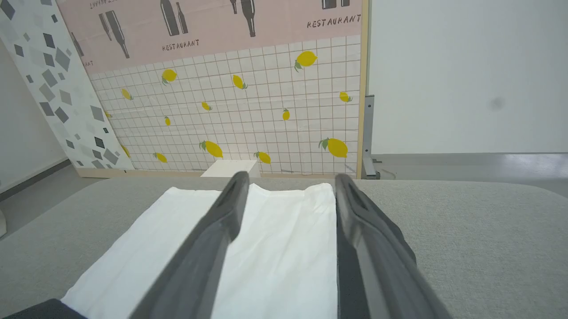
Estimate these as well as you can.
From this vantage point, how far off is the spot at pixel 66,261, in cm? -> Its depth is about 32.1 centimetres.
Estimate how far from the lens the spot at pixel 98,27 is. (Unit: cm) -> Estimated at 90.3 centimetres.
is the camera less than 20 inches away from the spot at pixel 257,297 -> yes
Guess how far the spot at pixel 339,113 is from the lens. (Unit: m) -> Close to 0.845 metres.
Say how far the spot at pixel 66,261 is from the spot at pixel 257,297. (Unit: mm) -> It's about 318 millimetres.
